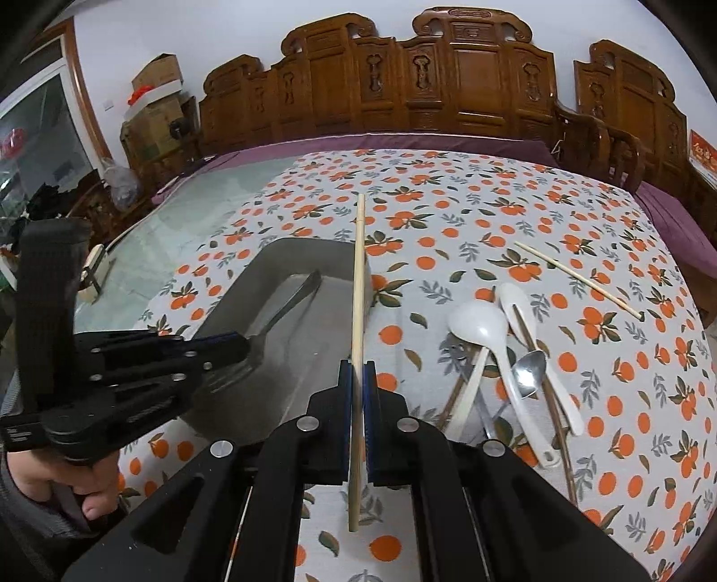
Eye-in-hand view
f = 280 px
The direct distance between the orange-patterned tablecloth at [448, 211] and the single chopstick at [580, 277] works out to 20.5 cm.
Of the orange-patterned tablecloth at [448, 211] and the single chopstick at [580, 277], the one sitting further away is the orange-patterned tablecloth.
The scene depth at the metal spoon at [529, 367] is 18.5 cm.
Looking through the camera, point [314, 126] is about 119.7 cm away.
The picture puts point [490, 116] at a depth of 85.9 cm.
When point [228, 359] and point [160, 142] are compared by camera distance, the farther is point [160, 142].
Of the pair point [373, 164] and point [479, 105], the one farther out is point [479, 105].
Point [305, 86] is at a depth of 108.2 cm.
